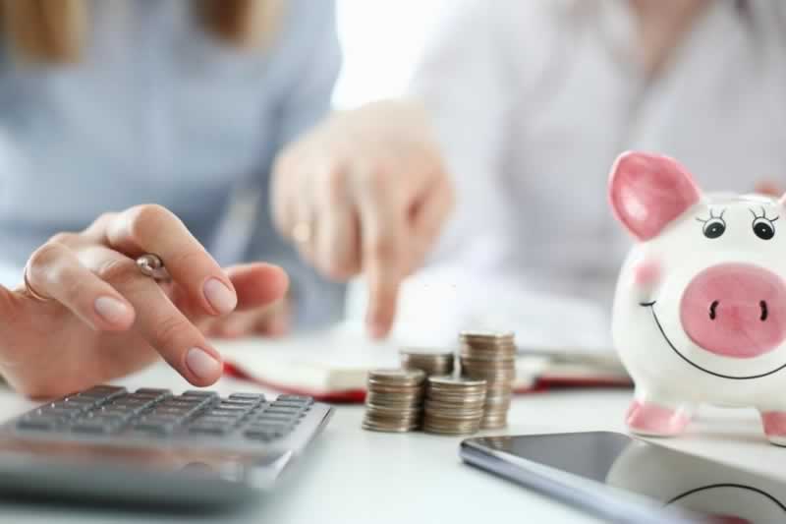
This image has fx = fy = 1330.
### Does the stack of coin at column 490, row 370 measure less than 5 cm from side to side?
Yes.

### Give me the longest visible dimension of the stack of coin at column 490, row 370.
around 4.0 cm

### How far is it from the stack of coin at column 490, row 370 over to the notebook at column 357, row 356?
approx 16.6 cm

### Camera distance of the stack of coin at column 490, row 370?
It's about 54.8 cm away.

